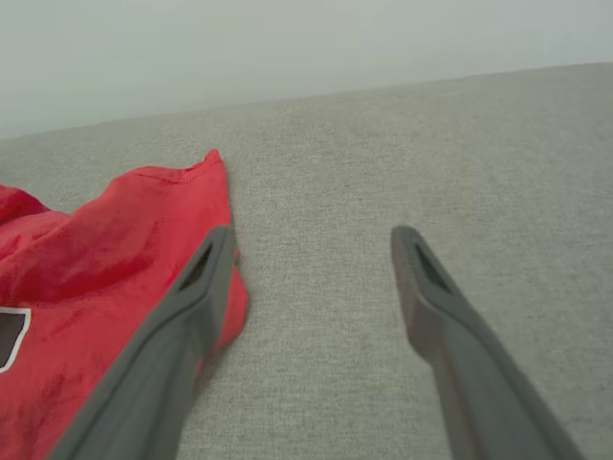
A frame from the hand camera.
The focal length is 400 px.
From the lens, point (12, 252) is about 20 cm away.
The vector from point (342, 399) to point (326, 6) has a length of 47 cm.
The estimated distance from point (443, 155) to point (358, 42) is 30 cm.
